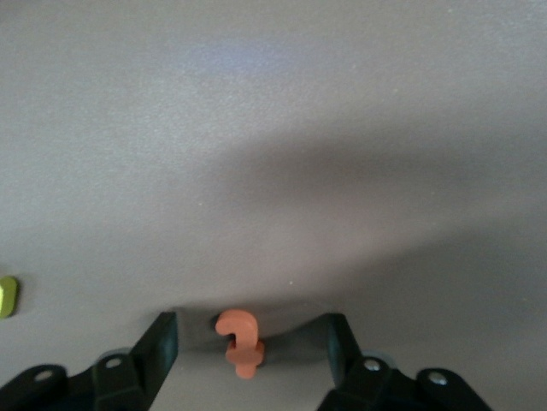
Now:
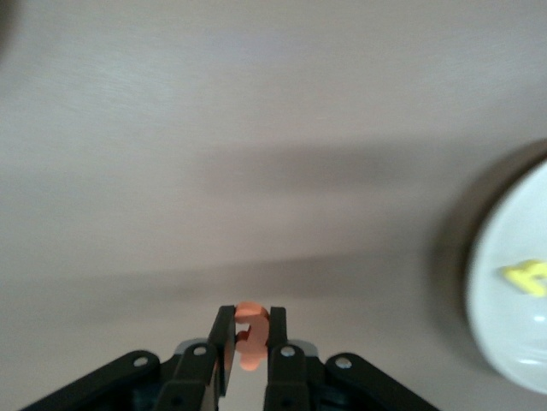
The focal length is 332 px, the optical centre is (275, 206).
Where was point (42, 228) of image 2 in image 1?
[139, 186]
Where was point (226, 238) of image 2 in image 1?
[439, 141]
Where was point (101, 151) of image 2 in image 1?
[210, 36]
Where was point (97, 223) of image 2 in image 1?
[220, 161]
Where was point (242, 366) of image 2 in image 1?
moved
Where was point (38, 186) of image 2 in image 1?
[123, 118]
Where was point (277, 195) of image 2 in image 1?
[525, 39]
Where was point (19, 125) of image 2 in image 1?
[84, 25]
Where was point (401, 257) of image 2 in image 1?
out of view
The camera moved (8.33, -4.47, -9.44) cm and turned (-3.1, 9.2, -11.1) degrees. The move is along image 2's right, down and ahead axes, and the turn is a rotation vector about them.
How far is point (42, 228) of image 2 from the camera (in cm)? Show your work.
Same point in image 1: (139, 186)
Lens distortion: small
With the camera's turn undone = (139, 186) rotated by (3.1, -9.2, 11.1) degrees = (80, 132)
Parallax in y = 132 − 228 = -96 px
Pixels from centre = 132 − 206 = -74 px
Depth = (focal length × move down − pixels from centre × move ahead) / parallax = (332 × (-4.47) − (-74) × (-9.44)) / (-96) = (-1484.04 − 698.56) / (-96) = -2182.6 / (-96) = 22.7 cm
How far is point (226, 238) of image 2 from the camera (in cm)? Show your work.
Same point in image 1: (439, 141)
Lens distortion: small
With the camera's turn undone = (439, 141) rotated by (3.1, -9.2, 11.1) degrees = (389, 153)
Parallax in x = 389 − 226 = 163 px
Pixels from centre = 389 − 275 = 114 px
Depth = (focal length × move right − pixels from centre × move ahead) / parallax = (332 × 8.33 − 114 × (-9.44)) / 163 = (2765.56 − (-1076.16)) / 163 = 3841.72 / 163 = 23.6 cm
